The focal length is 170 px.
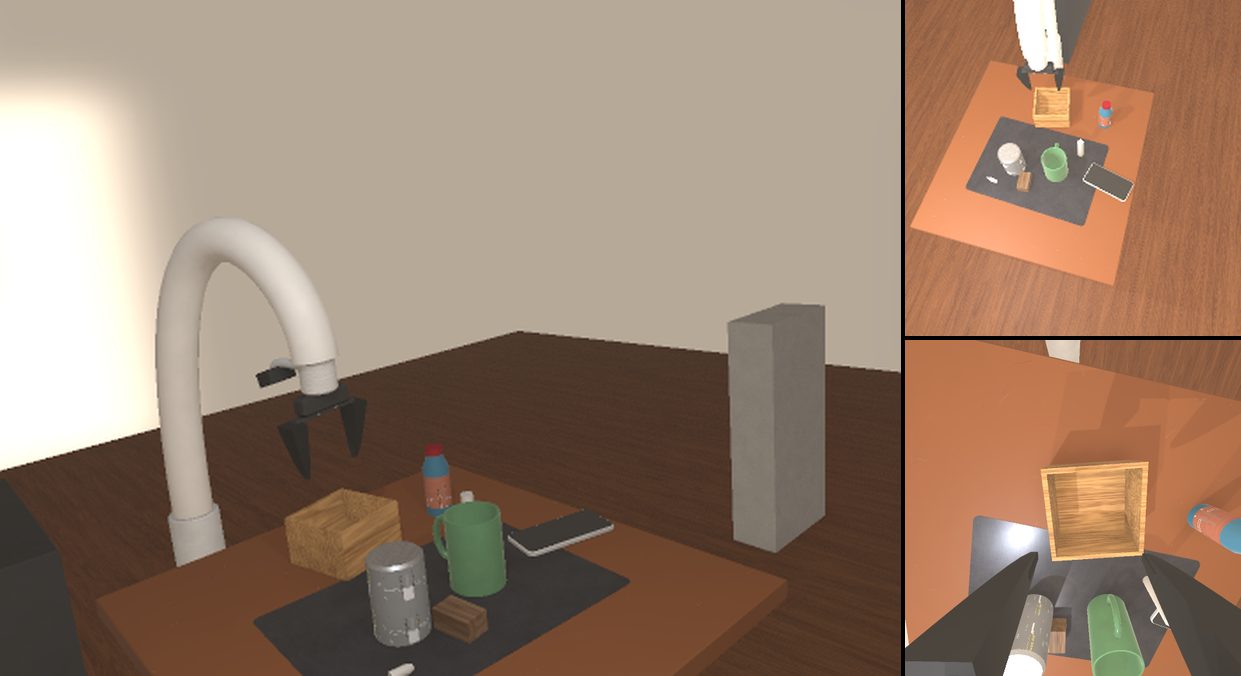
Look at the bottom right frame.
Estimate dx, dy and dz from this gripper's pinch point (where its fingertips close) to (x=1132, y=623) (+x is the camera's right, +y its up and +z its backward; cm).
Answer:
(11.7, -21.1, -22.5)

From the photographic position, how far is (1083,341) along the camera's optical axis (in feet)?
3.029

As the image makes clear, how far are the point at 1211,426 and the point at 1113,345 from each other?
100.8 centimetres

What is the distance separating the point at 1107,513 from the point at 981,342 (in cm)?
29.8

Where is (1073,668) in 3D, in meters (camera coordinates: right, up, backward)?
(0.002, -0.388, -0.417)

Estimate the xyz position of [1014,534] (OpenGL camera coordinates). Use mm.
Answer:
(-104, -48, -312)

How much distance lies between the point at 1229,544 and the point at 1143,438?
186mm

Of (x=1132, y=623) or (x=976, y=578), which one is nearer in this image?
(x=976, y=578)

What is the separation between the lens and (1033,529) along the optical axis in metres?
0.309

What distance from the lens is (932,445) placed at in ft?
0.884

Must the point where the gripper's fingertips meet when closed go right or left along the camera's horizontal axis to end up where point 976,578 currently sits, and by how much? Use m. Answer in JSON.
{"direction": "left", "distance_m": 0.201}

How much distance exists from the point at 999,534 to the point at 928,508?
124 millimetres

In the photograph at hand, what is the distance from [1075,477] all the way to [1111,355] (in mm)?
1050

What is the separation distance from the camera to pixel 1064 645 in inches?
13.86

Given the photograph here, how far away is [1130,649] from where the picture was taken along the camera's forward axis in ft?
0.826

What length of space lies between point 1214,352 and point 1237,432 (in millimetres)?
1129

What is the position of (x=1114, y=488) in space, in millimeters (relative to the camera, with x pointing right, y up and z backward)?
(69, 33, -282)

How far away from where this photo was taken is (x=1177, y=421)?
255 millimetres

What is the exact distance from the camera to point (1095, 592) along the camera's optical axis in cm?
34.9

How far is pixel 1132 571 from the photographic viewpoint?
33.4 cm

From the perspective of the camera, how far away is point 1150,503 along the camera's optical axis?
293 millimetres
